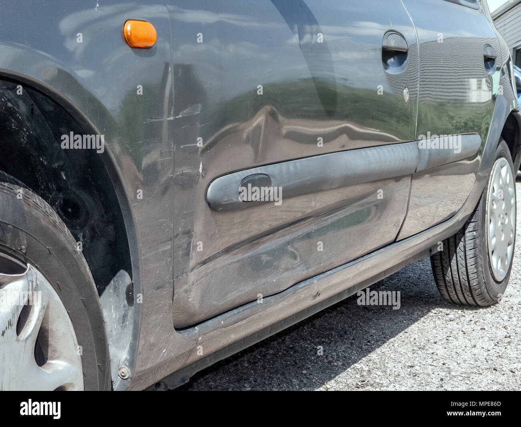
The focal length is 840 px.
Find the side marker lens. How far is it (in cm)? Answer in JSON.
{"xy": [139, 34], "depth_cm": 140.0}
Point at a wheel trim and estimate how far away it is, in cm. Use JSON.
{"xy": [501, 218], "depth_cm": 261.1}
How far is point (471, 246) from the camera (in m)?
2.512
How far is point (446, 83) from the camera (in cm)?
215.1
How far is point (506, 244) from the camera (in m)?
2.660
